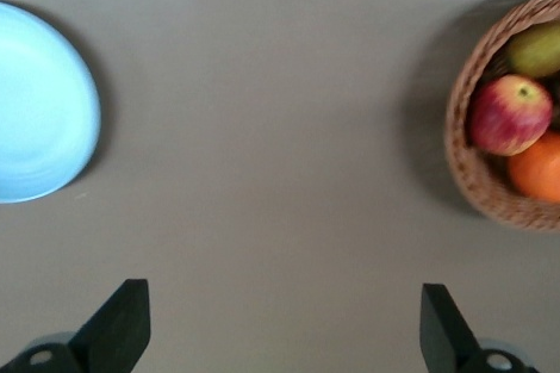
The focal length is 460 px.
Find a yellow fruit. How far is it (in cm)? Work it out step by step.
Pixel: (545, 47)
Opposite edges: (534, 25), (557, 72)
Apparent size = sqrt((557 - 534)**2 + (72 - 25)**2) = 52 px
Physical size ~ 4.8 cm
Depth = focal length * physical size / apparent size = 460 * 4.8 / 52 = 42.5 cm
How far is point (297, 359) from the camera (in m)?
0.579
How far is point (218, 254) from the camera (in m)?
0.526
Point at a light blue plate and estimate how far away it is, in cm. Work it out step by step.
Pixel: (13, 91)
Opposite edges: (14, 7), (14, 201)
Apparent size = 201 - 7 = 194 px
Physical size ~ 19.0 cm
Depth = focal length * physical size / apparent size = 460 * 19.0 / 194 = 45.1 cm
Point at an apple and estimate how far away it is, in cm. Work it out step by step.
Pixel: (510, 109)
Opposite edges: (497, 153), (523, 77)
Apparent size = sqrt((523 - 497)**2 + (153 - 77)**2) = 80 px
Physical size ~ 7.4 cm
Depth = focal length * physical size / apparent size = 460 * 7.4 / 80 = 42.5 cm
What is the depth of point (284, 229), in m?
0.522
